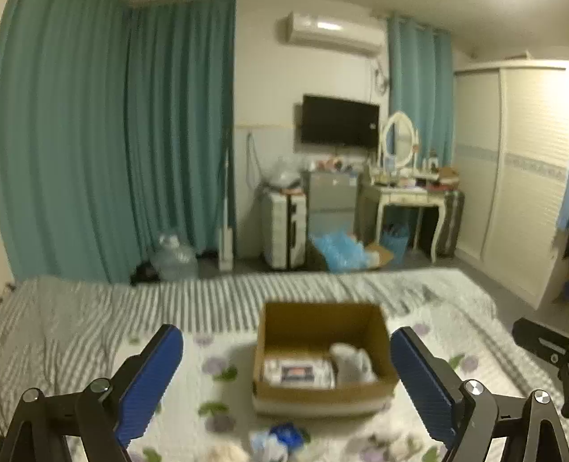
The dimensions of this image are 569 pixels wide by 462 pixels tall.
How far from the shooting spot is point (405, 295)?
2.195 ft

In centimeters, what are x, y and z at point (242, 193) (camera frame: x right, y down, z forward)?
(-35.3, -32.5, 231.8)

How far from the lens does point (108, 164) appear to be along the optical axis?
163.5 cm

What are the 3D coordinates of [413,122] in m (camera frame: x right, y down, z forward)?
(1.241, -1.072, 2.321)

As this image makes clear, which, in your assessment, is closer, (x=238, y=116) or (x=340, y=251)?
(x=340, y=251)

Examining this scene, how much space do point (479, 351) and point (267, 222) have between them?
1.809 meters

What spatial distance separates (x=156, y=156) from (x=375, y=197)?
6.060 feet

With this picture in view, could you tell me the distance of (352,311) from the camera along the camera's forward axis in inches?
19.69

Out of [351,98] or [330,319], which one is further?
[351,98]

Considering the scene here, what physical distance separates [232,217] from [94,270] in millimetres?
1253

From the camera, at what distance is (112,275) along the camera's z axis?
5.312 feet

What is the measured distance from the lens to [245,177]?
7.500ft

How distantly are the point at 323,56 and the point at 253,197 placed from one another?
1423mm

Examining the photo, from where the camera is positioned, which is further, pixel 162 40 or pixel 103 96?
pixel 162 40

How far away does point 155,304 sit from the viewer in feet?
2.046

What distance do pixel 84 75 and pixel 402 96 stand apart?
2.592m

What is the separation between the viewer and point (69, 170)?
1114 millimetres

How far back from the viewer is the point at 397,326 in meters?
0.574

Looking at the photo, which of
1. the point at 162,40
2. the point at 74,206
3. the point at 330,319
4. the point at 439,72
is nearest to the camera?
the point at 330,319

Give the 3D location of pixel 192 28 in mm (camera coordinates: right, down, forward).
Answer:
(-768, -1737, 1782)

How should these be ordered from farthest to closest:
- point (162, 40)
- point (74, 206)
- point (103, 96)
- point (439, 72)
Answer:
point (439, 72) → point (162, 40) → point (103, 96) → point (74, 206)

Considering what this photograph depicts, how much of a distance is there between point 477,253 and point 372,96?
182.2 centimetres

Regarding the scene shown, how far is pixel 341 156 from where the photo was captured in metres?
2.364
